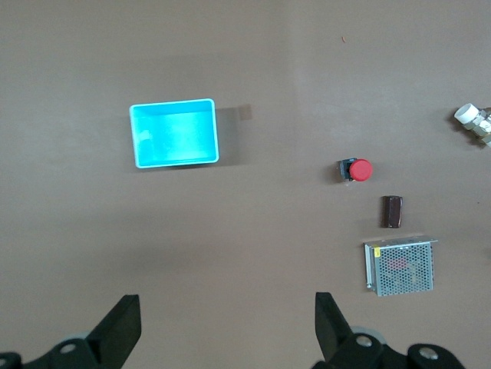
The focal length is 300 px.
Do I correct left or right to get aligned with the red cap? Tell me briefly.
My answer: right.
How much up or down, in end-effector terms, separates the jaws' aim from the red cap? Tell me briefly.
0.063 meters up.
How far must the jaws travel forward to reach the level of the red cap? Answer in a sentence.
I'd say 0.351 meters.
